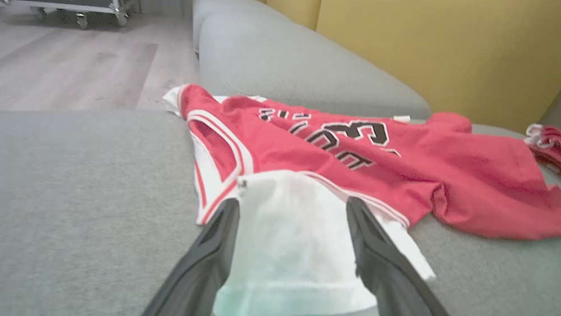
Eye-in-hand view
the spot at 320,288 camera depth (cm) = 13.6
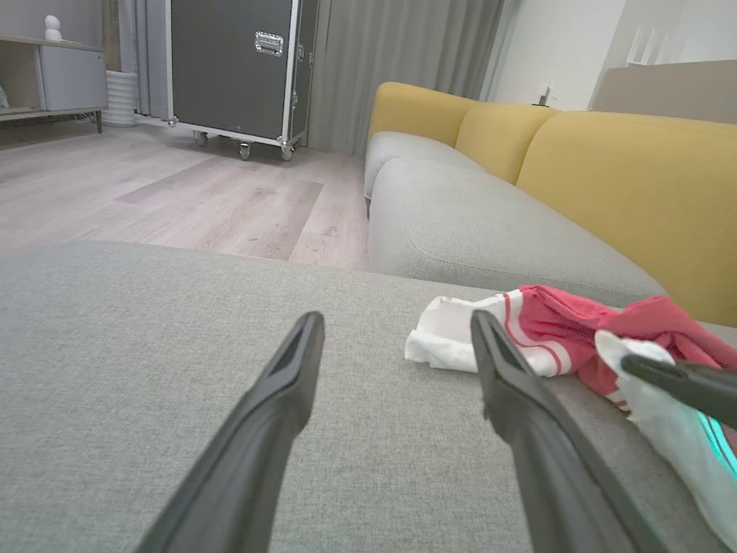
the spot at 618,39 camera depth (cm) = 155.2
